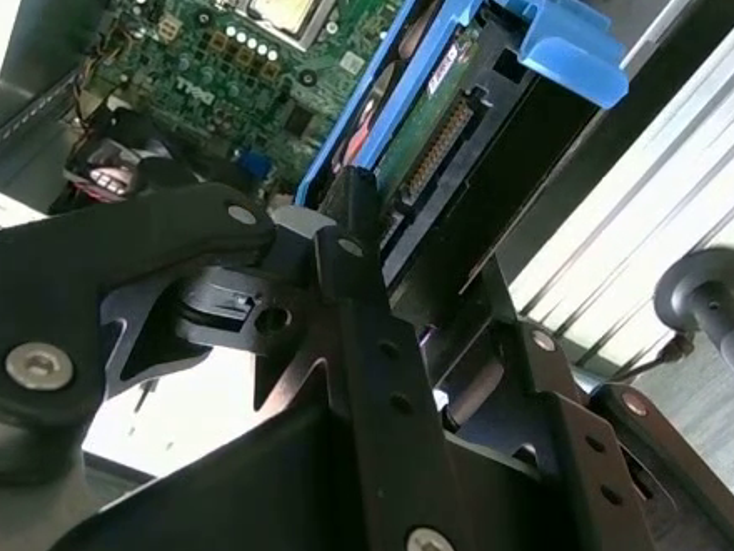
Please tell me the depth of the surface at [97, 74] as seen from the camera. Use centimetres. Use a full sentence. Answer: The camera sees the surface at [97, 74] at a depth of 42.9 centimetres.
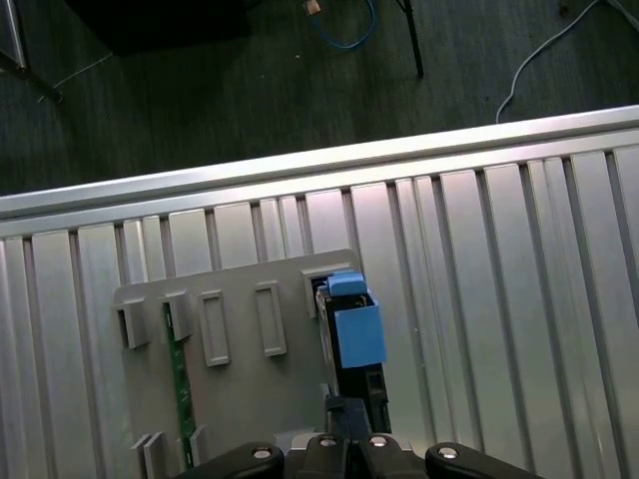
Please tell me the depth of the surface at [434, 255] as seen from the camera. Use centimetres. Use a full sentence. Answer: The camera sees the surface at [434, 255] at a depth of 34.2 centimetres.
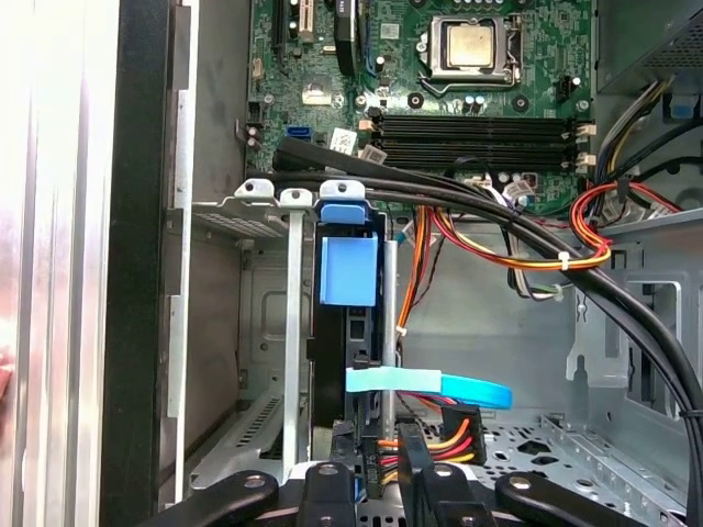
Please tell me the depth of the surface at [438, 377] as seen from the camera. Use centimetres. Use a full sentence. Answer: The camera sees the surface at [438, 377] at a depth of 15.7 centimetres.
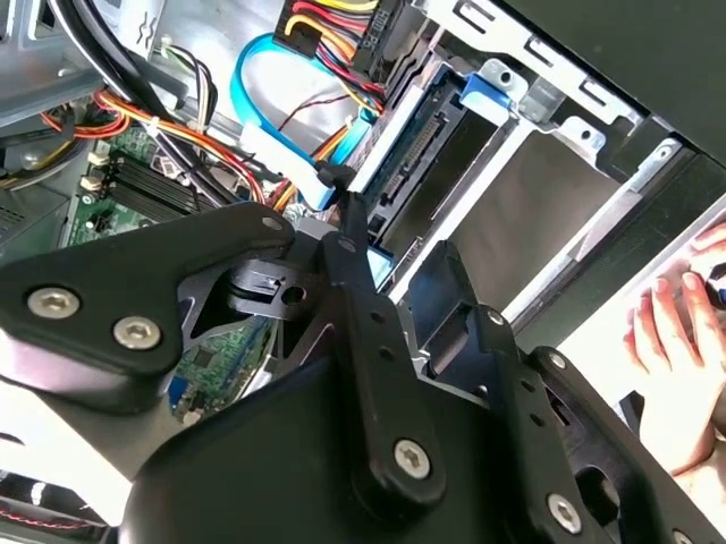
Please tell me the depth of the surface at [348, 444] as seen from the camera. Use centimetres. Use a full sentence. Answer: The camera sees the surface at [348, 444] at a depth of 6.9 centimetres.
